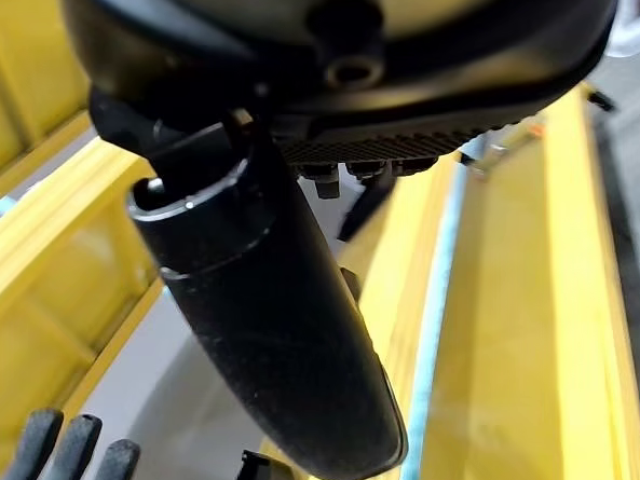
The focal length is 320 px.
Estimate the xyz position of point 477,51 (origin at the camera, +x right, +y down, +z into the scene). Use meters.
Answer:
(0.025, -0.030, 0.052)

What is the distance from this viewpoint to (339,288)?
7.8cm

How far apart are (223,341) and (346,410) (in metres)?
0.04

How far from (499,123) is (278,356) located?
0.07 m

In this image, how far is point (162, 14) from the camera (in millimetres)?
49

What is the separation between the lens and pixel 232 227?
62mm

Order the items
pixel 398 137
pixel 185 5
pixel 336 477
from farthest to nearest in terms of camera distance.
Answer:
pixel 336 477
pixel 398 137
pixel 185 5

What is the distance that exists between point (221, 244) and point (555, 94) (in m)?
0.07

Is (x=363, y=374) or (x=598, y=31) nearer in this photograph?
(x=598, y=31)

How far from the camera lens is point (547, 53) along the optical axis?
5.3cm

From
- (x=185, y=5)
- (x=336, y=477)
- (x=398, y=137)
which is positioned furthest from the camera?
(x=336, y=477)

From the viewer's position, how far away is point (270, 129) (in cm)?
6.4

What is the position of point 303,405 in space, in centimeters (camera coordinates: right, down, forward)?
(-0.4, 4.0, 7.9)

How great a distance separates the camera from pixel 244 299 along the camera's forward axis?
2.63 inches

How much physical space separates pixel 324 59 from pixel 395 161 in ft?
0.15

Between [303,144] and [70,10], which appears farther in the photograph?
[303,144]

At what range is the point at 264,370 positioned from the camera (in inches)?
2.92

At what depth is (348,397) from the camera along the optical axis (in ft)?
0.27

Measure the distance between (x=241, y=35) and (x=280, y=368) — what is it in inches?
2.57

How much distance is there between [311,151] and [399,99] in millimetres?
25

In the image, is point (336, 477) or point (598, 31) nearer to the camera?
point (598, 31)

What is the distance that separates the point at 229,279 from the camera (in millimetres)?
65

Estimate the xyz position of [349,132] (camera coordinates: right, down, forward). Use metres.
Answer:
(0.006, -0.022, 0.066)
